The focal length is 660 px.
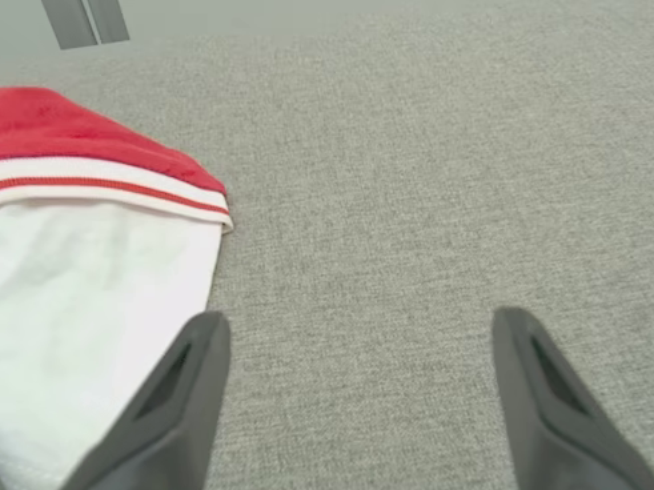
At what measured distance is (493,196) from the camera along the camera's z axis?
0.241 metres

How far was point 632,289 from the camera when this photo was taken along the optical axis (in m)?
0.202

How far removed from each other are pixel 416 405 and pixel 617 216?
10.6cm

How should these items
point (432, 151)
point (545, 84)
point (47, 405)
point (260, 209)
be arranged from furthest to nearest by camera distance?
point (545, 84) > point (432, 151) > point (260, 209) > point (47, 405)

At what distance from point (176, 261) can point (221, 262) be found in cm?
1.7

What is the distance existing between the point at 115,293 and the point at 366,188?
0.335 feet

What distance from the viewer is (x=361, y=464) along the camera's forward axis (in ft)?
0.548

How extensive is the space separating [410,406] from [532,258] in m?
0.071

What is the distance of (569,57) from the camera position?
32.7 centimetres

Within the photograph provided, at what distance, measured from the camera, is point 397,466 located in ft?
0.544

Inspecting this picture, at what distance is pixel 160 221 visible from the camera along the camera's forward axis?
21.8cm

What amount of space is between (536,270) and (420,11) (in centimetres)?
24.4

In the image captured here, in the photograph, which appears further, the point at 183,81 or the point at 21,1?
the point at 21,1

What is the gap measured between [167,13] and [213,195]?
0.536 m

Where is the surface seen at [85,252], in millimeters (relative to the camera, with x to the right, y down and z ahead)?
(-72, 2, 199)

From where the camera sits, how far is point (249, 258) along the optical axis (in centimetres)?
22.6

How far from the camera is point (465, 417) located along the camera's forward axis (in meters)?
0.174

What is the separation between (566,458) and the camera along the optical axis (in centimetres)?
7.7

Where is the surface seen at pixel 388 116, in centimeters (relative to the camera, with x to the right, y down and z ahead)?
(2.7, -5.6, 29.3)

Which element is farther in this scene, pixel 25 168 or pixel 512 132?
pixel 512 132

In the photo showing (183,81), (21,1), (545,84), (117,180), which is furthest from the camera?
(21,1)

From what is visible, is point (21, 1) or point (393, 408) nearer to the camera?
point (393, 408)

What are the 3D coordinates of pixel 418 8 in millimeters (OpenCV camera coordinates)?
(57, -144, 408)
